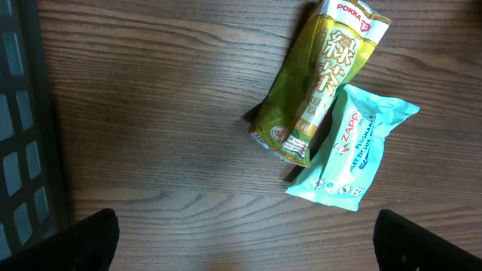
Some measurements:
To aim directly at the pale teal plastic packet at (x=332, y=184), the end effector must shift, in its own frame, down.
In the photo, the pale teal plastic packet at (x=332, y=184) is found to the right of the gripper.
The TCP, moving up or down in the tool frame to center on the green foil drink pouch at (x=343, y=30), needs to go 64 mm up.
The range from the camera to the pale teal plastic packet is 232 mm.
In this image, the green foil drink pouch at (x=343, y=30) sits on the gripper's right.
